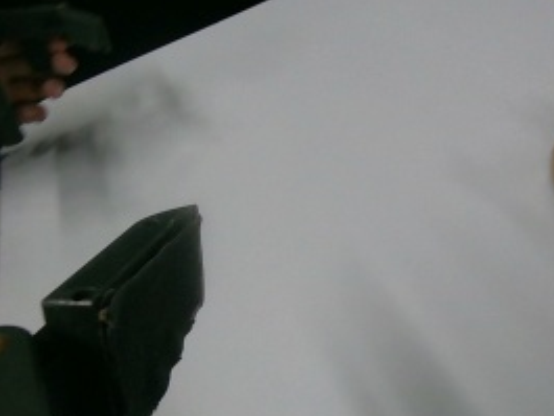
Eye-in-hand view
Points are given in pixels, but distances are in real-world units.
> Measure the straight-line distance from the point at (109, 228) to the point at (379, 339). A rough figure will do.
~22 cm
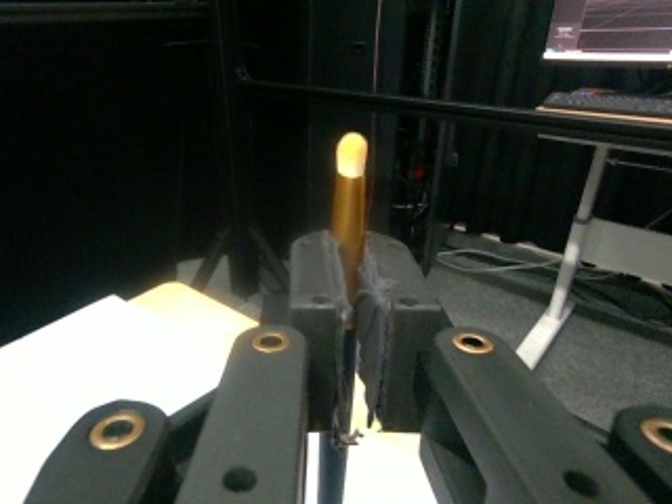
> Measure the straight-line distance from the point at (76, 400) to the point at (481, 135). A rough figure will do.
~199 cm
